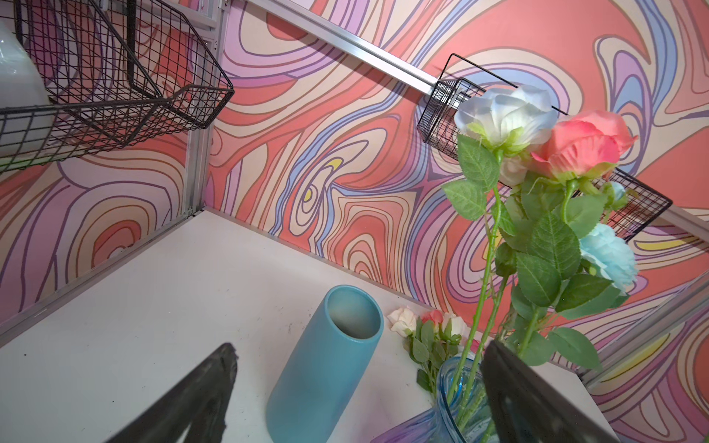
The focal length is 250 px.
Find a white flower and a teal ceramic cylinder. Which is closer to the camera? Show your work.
White flower: at (402, 319), depth: about 54.0 cm
Teal ceramic cylinder: at (311, 394), depth: about 26.9 cm
Comparison: 26.9 < 54.0
Answer: teal ceramic cylinder
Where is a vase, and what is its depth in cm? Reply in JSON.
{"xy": [432, 426], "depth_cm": 24.9}
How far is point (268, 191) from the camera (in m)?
0.637
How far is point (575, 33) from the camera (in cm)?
45.4
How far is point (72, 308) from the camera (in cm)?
35.5
